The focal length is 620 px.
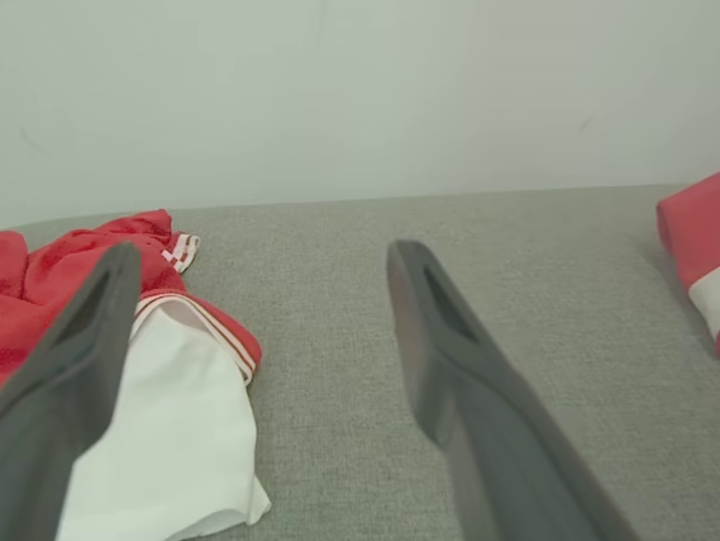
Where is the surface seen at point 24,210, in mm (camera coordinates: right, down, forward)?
(-379, -67, 642)

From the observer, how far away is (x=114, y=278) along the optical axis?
92 mm

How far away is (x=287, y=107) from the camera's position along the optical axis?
24.72 inches

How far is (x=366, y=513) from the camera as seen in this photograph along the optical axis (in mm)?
245

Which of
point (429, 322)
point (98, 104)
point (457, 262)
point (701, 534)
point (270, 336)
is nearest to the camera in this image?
point (429, 322)

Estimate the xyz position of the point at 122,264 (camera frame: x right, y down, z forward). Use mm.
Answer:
(-39, -1, 96)

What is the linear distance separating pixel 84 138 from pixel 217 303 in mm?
365

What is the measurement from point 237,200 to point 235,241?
9.66 inches

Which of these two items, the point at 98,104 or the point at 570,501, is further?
the point at 98,104

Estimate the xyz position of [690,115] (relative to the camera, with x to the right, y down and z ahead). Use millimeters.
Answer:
(341, -162, 682)

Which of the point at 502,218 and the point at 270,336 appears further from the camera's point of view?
the point at 502,218

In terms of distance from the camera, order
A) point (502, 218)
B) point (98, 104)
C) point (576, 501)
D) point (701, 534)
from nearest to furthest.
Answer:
point (576, 501)
point (701, 534)
point (502, 218)
point (98, 104)

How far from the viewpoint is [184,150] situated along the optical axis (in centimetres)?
63.4

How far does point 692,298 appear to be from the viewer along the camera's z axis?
352 millimetres

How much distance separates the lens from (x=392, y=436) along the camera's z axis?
0.275 m

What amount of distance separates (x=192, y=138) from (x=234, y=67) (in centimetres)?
8.8

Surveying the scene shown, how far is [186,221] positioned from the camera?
0.479 metres

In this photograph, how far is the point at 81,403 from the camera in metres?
0.079

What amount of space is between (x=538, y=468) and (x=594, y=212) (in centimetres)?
42.7

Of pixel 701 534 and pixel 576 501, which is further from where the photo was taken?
pixel 701 534

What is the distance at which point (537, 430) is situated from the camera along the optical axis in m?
0.075

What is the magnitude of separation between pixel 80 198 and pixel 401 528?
0.550 m

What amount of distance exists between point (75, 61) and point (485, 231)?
44.2 centimetres
